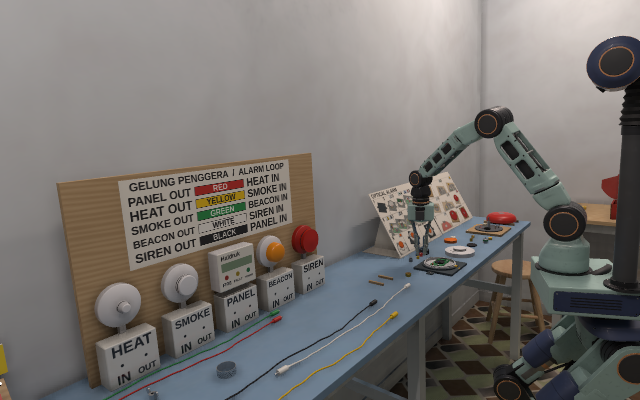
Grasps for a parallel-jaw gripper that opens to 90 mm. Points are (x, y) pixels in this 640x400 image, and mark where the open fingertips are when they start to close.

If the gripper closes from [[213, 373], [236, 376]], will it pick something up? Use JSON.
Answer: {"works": false, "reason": "blocked"}

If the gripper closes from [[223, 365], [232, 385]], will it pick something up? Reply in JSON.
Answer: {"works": false, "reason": "blocked"}

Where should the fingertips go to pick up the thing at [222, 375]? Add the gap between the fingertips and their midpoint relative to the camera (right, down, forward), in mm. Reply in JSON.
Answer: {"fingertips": [[208, 380], [246, 370]], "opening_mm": 89, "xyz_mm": [-212, 404, 949]}

